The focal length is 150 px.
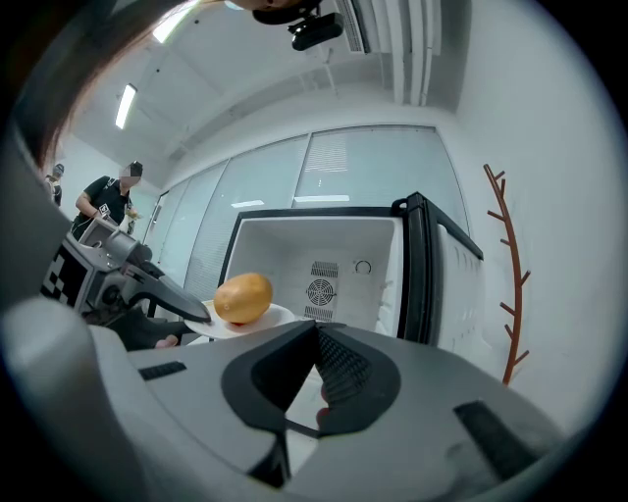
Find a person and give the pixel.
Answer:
(108, 200)

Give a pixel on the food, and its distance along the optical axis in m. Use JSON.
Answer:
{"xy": [244, 296], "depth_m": 0.158}

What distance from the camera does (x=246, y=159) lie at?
4.495 feet

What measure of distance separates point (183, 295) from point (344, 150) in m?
1.211

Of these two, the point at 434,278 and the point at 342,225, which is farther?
the point at 342,225

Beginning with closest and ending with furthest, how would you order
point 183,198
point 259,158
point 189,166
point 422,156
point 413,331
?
1. point 413,331
2. point 422,156
3. point 259,158
4. point 183,198
5. point 189,166

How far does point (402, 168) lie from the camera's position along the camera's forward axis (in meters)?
0.784

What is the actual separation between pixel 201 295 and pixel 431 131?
7.448 ft

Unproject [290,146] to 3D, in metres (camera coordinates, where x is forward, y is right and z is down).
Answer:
(1.182, -0.214, -0.932)

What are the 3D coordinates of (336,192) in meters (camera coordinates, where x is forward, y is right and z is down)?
(0.885, 0.135, -0.351)

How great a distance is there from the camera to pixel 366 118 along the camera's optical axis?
3.283 feet

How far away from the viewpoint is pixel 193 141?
2.279 metres

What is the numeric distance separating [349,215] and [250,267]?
29.4cm

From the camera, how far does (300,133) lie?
118.3cm

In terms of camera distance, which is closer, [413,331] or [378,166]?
[413,331]

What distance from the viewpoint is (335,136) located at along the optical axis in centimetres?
105.3

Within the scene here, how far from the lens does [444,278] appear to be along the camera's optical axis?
16.1cm

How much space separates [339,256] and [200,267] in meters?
1.284

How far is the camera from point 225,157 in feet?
5.191
